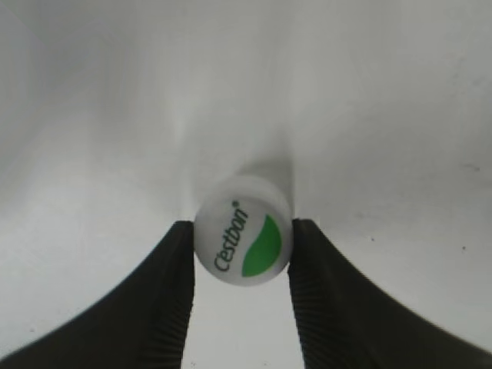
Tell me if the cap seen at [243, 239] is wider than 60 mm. no
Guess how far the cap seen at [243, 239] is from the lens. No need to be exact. 11 cm
